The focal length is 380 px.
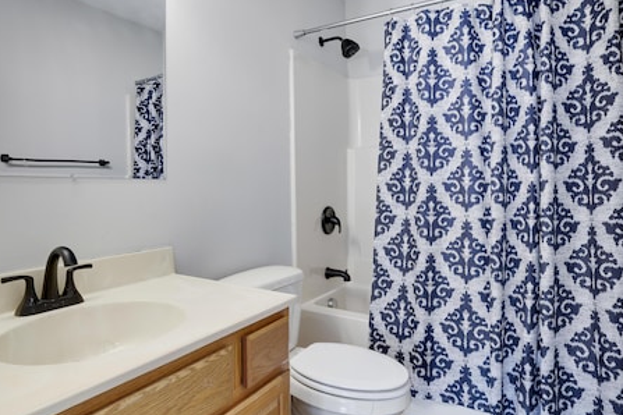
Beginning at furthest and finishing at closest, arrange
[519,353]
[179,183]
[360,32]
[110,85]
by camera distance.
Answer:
[360,32]
[519,353]
[179,183]
[110,85]

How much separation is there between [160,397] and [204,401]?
0.13 m

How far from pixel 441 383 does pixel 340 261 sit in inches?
38.1

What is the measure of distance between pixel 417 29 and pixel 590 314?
1397 mm

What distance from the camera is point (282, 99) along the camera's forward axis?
1993mm

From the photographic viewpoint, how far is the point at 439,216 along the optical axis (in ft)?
5.90

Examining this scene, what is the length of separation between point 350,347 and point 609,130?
4.33 ft

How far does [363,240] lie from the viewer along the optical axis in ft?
8.71

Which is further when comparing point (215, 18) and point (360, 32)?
point (360, 32)

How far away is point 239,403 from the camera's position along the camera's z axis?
3.02 ft

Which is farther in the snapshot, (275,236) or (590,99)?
(275,236)

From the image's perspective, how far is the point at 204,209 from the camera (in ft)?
4.99

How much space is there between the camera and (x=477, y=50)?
173cm

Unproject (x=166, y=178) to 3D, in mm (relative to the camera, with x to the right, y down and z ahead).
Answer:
(-539, -106, 1358)

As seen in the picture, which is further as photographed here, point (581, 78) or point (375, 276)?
point (375, 276)

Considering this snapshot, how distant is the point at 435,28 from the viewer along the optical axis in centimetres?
178

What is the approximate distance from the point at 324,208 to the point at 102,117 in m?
1.45

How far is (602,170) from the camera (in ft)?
5.09

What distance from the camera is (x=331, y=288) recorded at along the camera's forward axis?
2.46 meters

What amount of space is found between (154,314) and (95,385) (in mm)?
434

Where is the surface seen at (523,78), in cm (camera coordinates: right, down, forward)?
(87, -54, 164)

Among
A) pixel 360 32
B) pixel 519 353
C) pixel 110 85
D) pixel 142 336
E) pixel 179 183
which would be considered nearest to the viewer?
pixel 142 336

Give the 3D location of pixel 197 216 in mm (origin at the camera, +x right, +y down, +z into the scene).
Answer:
(-462, 35, 1488)
